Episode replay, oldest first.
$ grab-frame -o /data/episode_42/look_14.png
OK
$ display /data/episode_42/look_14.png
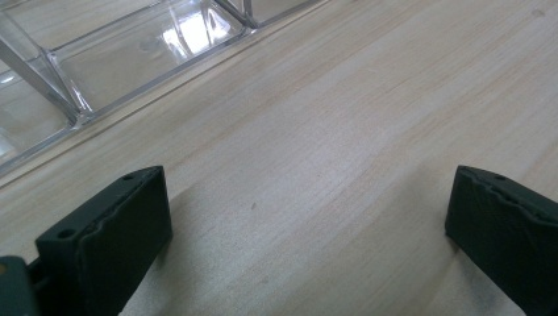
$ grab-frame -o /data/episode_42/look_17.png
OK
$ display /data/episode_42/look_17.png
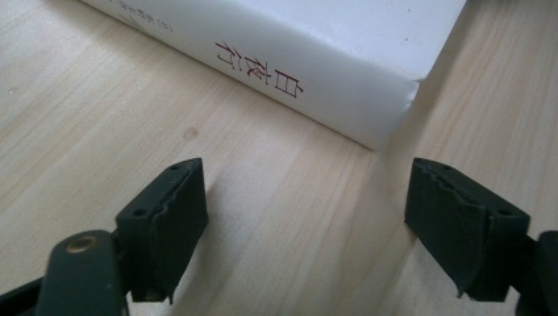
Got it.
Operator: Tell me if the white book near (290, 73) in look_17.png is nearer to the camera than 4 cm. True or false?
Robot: false
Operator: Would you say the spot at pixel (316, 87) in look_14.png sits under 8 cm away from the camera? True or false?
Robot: false
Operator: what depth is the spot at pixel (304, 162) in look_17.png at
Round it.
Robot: 11 cm.
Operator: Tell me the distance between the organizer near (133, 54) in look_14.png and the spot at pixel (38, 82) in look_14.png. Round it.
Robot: Around 4 cm.
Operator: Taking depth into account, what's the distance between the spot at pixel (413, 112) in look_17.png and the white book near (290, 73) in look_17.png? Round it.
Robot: 7 cm or so.
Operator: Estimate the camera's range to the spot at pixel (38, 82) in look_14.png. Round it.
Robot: About 12 cm from the camera.
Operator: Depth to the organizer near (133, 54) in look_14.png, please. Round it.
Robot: Maybe 13 cm.
